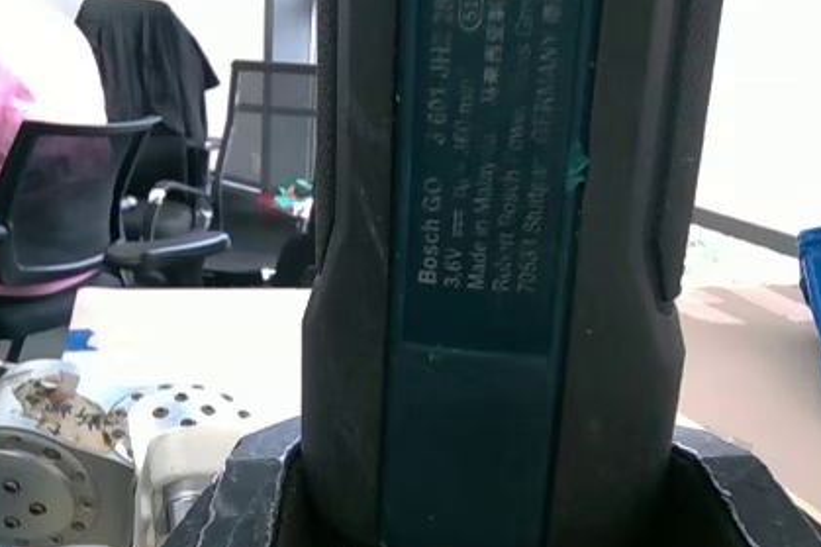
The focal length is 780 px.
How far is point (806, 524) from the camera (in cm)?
6.6
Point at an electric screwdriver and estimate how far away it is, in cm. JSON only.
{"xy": [514, 93], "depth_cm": 6.0}
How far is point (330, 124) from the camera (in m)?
0.066
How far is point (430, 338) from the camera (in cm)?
6.5
